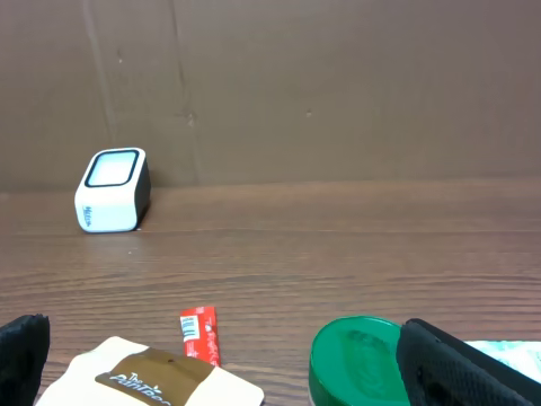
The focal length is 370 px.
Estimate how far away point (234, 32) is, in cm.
53.9
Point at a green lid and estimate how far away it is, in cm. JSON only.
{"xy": [354, 378], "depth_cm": 18.6}
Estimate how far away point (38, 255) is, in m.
0.494
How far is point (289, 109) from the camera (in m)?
0.575
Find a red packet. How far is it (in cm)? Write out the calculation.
Position in the image: (198, 320)
Opposite edges: (184, 338), (216, 336)
Size in pixels = sqrt((216 - 184)**2 + (338 - 336)**2) = 32 px
Physical size ~ 2.9 cm
Distance from the camera = focal length * physical size / size in pixels = 370 * 2.9 / 32 = 33.5 cm
